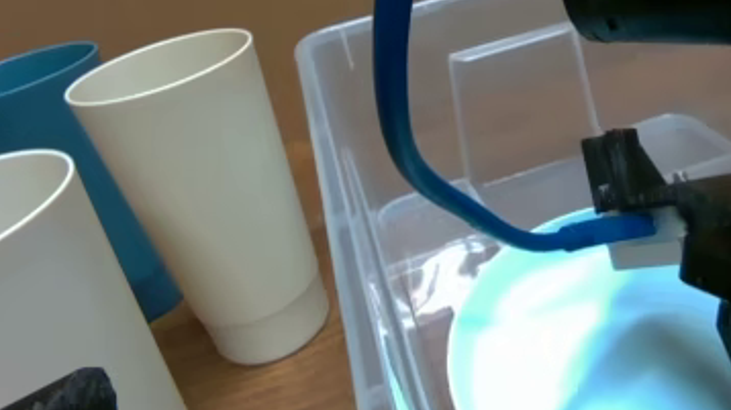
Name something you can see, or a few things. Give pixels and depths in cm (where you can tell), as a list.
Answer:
- container [348,107]
- plate [611,382]: 28.0 cm

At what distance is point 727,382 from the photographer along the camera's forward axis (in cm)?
26.2

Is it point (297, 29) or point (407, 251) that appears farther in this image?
point (297, 29)

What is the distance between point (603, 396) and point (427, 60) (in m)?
0.240

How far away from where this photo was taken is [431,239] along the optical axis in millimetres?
426

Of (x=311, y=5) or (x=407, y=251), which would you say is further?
(x=311, y=5)

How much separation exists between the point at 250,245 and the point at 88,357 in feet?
0.385

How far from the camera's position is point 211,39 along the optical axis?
0.353 metres

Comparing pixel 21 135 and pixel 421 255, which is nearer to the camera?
pixel 21 135

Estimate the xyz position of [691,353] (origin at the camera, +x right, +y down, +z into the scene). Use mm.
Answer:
(143, 66, 279)

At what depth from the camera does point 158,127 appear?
0.297m

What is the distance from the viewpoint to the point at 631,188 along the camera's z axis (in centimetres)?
22.4

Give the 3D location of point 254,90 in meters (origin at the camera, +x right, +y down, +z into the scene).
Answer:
(-0.051, -0.054, 0.316)

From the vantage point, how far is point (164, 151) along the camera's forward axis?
0.304 meters

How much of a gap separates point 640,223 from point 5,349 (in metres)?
0.204

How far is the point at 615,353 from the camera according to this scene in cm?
29.1

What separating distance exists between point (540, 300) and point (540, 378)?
0.142 ft

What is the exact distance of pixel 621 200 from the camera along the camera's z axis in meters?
0.225
